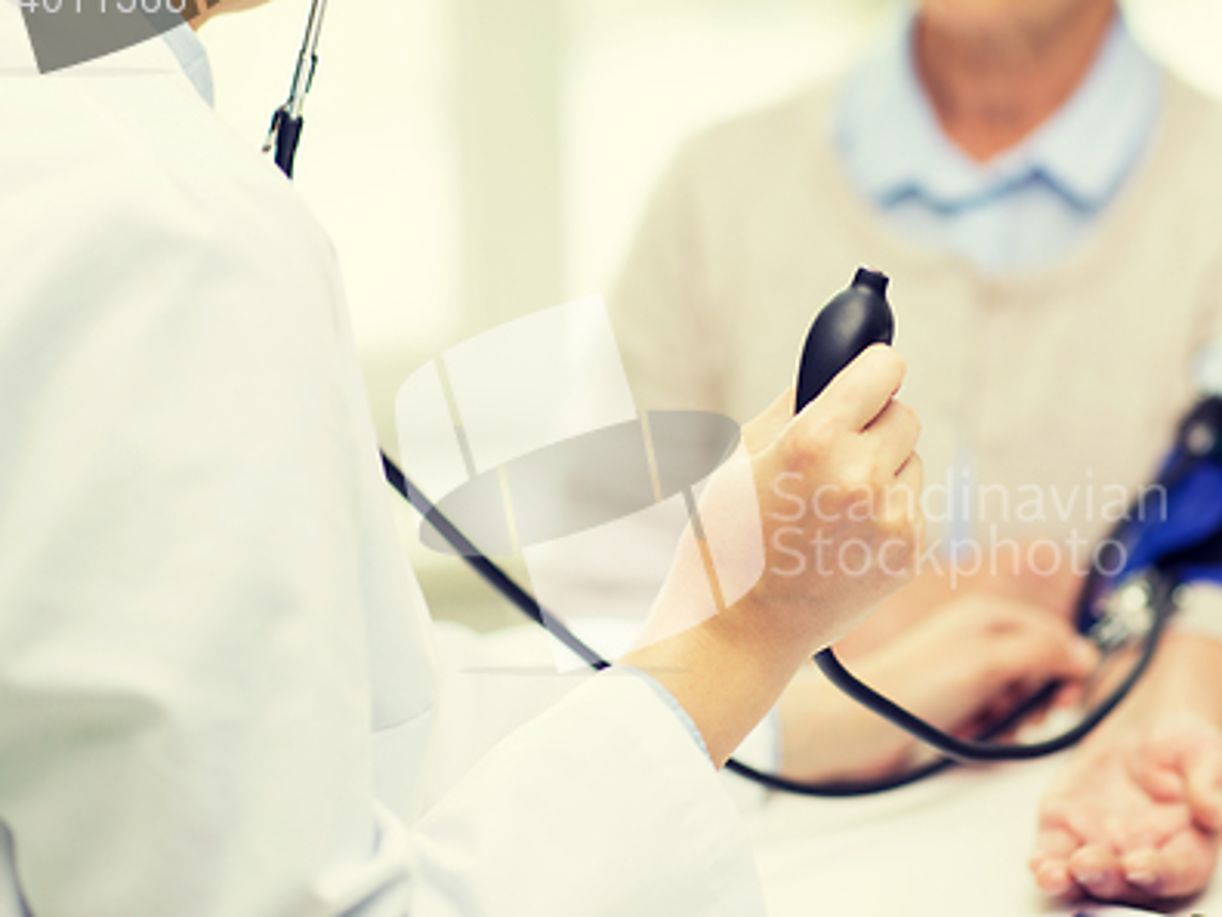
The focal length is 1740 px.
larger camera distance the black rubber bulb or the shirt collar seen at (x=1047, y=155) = the shirt collar
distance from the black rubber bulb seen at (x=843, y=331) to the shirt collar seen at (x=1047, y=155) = 58.3 centimetres
